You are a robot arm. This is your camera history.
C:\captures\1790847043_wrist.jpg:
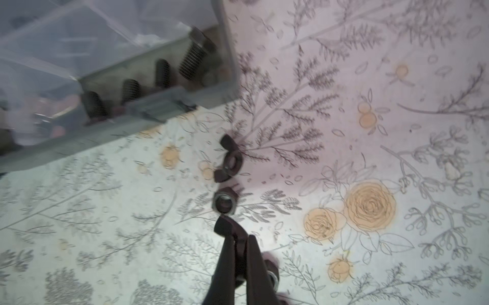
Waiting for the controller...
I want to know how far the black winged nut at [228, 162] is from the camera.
roughly 5.3 inches
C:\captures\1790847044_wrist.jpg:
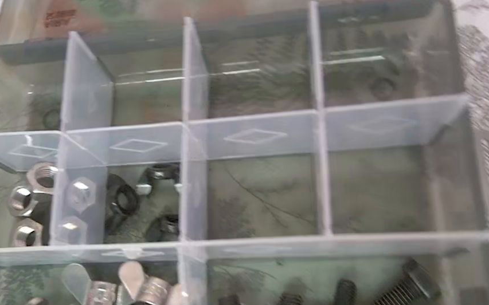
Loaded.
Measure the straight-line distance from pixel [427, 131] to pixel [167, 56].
roughly 6.7 inches
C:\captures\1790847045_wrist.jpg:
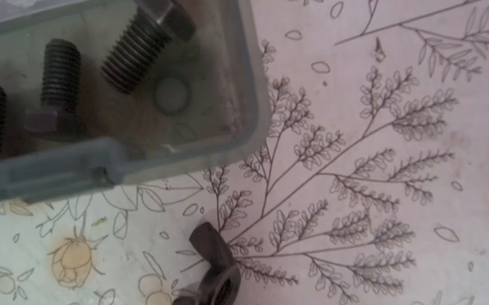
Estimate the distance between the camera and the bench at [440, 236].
roughly 4.5 inches
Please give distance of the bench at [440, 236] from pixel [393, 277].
roughly 0.9 inches
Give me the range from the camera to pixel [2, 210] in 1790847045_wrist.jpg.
roughly 4.3 inches
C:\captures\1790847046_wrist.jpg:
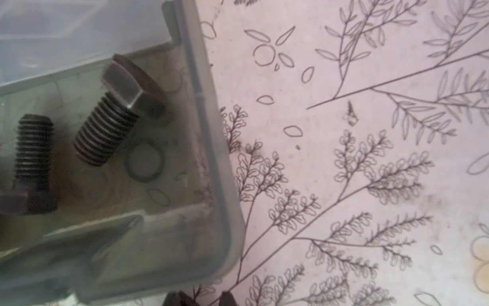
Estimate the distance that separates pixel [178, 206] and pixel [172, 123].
roughly 1.2 inches
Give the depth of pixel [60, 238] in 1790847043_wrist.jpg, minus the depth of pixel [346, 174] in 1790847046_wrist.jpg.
2.6 inches
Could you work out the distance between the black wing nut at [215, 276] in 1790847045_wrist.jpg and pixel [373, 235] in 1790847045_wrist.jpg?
roughly 2.5 inches
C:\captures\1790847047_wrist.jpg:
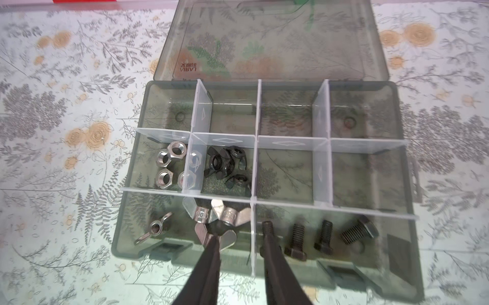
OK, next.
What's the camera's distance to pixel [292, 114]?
roughly 9.5 inches
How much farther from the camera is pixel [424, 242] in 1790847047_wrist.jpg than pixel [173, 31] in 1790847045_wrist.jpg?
3.9 inches
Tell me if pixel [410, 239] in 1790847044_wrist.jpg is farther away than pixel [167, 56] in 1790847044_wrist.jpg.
no
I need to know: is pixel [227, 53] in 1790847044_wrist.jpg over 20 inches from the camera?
no
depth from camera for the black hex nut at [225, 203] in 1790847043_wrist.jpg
roughly 5.8 inches
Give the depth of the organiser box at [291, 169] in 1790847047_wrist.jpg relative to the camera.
roughly 8.9 inches
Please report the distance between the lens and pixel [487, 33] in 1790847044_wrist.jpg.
roughly 10.9 inches
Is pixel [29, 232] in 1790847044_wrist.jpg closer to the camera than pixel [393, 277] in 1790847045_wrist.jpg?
no
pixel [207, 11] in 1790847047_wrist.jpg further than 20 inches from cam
no
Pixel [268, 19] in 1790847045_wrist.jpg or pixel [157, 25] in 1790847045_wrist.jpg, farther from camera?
pixel [268, 19] in 1790847045_wrist.jpg
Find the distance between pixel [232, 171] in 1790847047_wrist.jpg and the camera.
roughly 9.0 inches
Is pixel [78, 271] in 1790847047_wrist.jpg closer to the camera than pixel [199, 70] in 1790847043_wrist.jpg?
no
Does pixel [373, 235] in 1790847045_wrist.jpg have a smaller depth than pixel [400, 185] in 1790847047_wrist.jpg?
yes
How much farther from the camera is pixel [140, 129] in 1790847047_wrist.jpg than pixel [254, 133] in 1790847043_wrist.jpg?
2.0 inches
